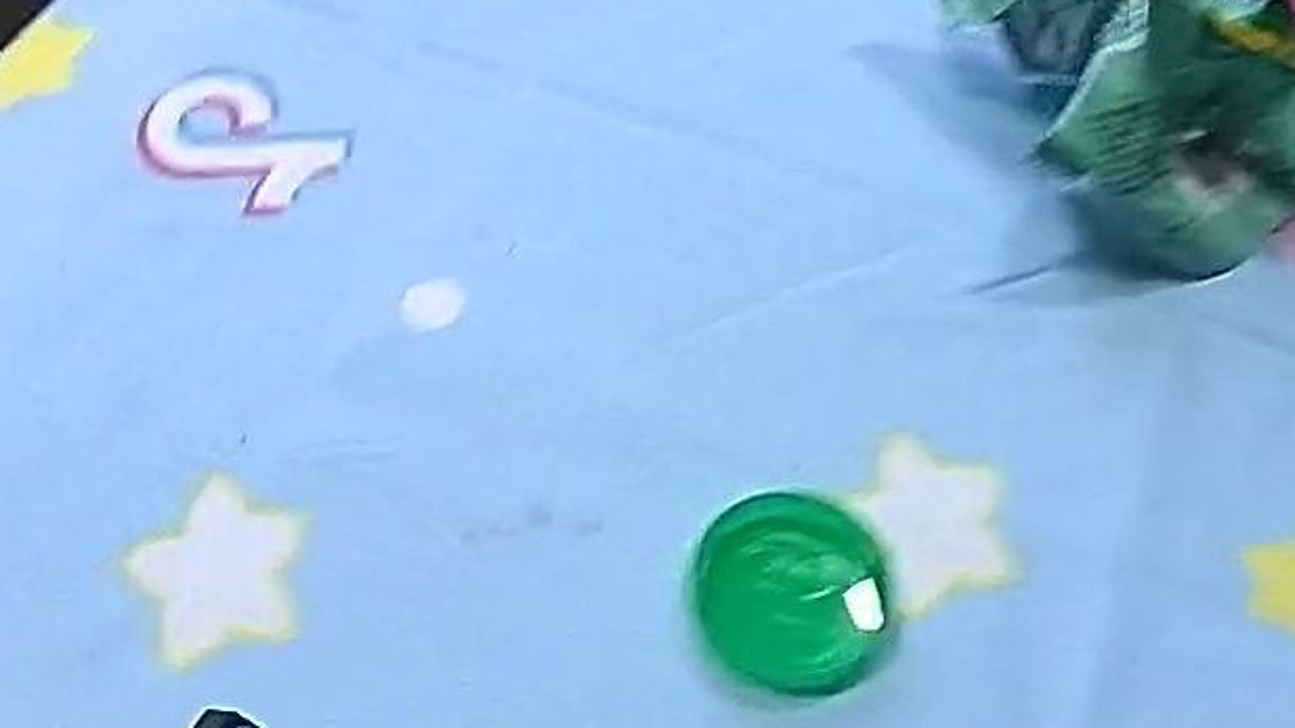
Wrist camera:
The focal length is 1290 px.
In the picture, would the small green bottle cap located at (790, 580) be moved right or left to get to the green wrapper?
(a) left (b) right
b
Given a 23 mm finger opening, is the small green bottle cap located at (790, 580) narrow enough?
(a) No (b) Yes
a
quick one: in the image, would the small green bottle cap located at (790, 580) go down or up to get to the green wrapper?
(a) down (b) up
b
